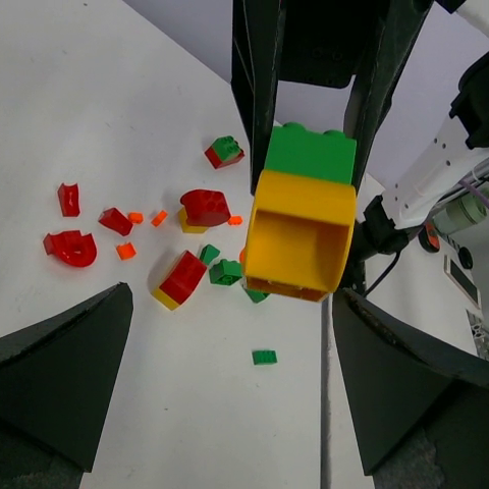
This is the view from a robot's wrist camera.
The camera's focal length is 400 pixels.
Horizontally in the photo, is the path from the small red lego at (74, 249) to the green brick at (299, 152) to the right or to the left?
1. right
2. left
1.
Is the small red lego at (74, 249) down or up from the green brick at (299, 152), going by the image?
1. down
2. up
1.
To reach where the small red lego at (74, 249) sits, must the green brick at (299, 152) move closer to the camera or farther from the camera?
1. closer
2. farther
2.
